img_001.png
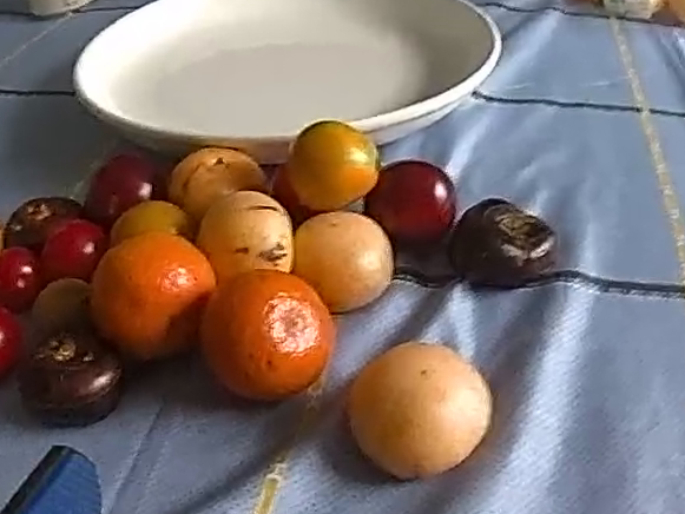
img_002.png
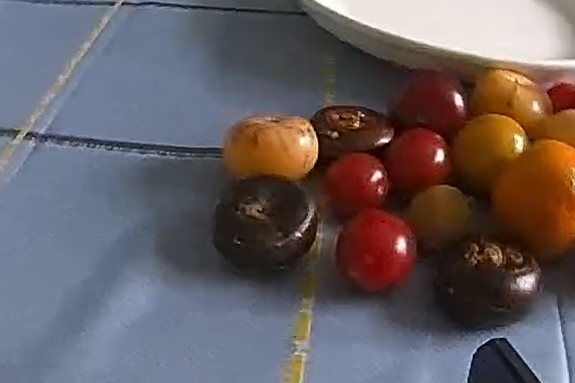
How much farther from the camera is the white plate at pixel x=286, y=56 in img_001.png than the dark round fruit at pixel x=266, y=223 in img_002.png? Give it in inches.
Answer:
9.2 inches
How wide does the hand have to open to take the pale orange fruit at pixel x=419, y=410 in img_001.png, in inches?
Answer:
approx. 1.8 inches
